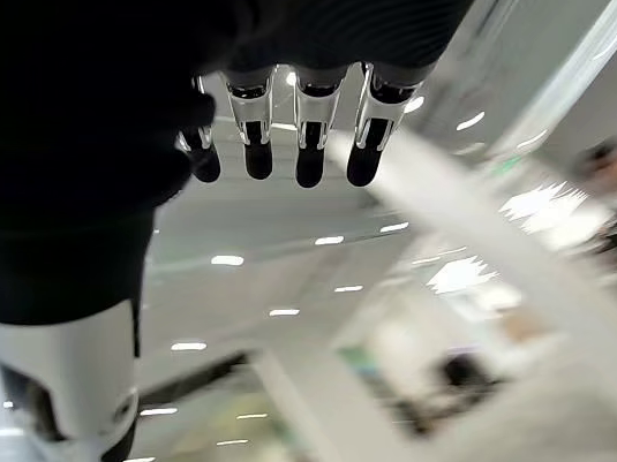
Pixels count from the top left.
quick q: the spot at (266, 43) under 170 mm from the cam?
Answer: Yes
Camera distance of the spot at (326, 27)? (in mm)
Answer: Approx. 81 mm
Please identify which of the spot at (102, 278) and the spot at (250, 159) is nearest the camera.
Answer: The spot at (102, 278)
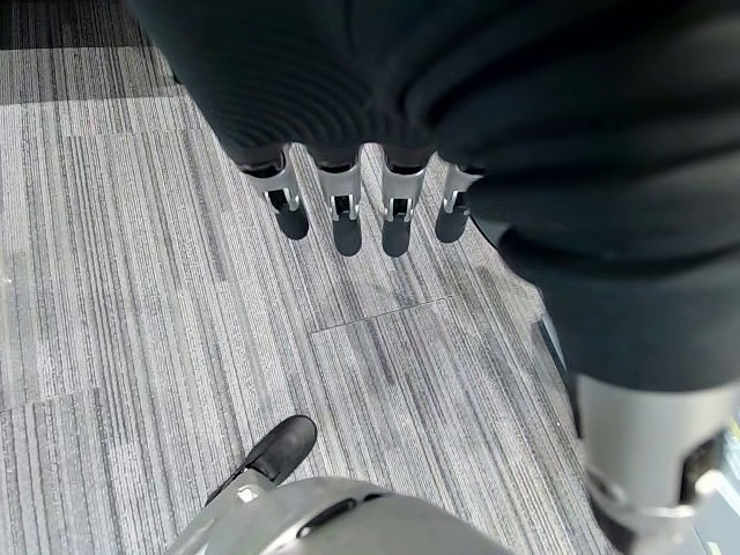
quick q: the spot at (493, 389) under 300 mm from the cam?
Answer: No
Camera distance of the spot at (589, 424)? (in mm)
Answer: Approx. 93 mm
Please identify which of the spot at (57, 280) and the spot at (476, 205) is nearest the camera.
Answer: The spot at (476, 205)
